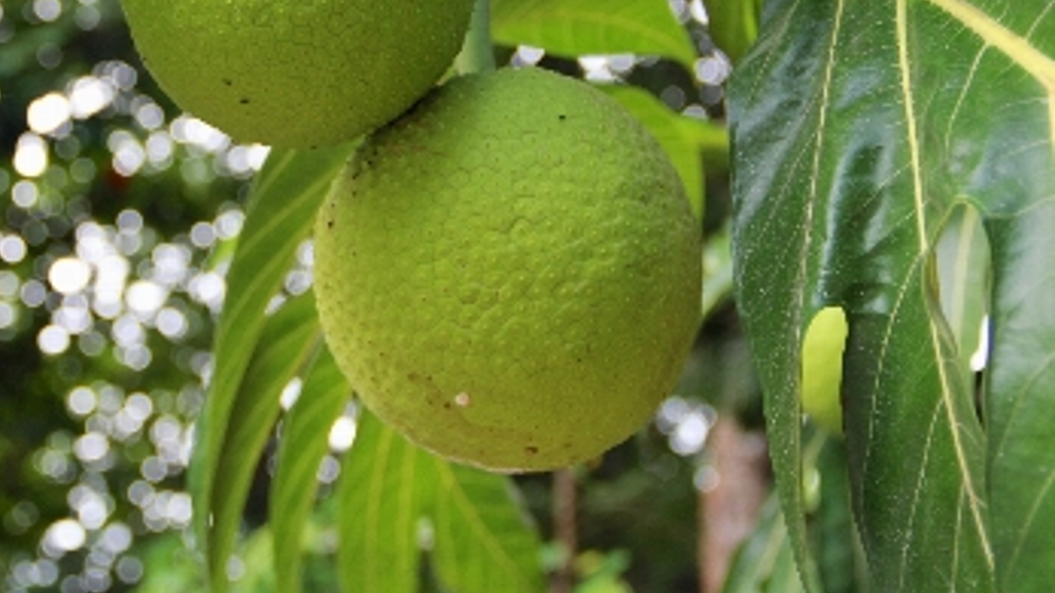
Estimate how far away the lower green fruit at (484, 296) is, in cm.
79.5
